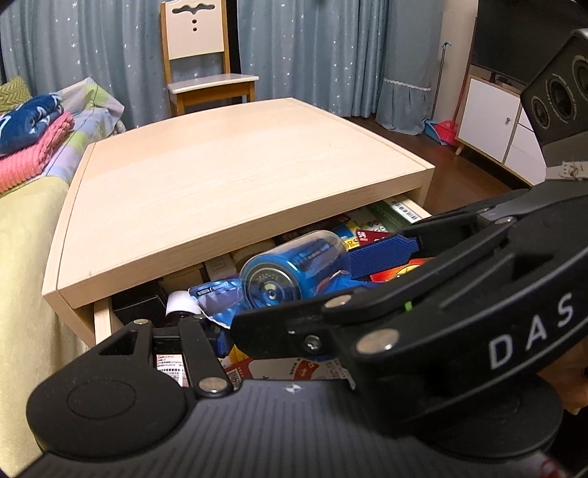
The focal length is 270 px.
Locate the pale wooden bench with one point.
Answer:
(235, 173)

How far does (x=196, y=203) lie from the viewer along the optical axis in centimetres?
20.5

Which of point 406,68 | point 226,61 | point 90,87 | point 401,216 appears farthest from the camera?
point 406,68

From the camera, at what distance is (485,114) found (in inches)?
48.05

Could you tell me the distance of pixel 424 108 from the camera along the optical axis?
1.66 m

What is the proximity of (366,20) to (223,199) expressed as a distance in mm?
1937

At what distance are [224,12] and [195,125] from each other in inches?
50.81

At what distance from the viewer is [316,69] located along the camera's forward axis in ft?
5.23

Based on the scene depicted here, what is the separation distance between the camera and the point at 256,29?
125.9 cm

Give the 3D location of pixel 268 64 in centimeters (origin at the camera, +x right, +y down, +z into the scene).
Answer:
(-15.7, -105.0, 140.9)

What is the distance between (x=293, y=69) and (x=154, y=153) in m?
1.55

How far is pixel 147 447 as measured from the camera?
3.6 cm

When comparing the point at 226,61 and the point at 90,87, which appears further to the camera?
the point at 226,61

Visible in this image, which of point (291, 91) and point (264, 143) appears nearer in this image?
point (264, 143)

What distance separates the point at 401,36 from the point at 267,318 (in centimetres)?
200.0

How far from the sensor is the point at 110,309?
17.4 centimetres

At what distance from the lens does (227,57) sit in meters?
1.24

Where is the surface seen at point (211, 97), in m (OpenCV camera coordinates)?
(-0.360, -0.611, 1.039)
